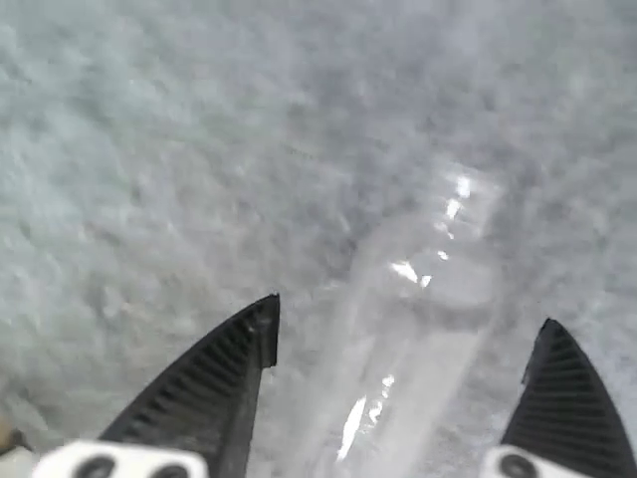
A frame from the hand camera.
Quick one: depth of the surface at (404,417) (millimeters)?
Depth: 180mm.
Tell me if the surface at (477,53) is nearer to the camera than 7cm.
no
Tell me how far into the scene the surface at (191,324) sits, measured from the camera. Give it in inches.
Maybe 6in.
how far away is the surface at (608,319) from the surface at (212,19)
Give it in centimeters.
That's roughly 17cm.
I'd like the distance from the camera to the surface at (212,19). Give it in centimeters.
12cm, roughly.
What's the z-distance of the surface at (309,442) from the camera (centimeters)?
It's 18cm away.
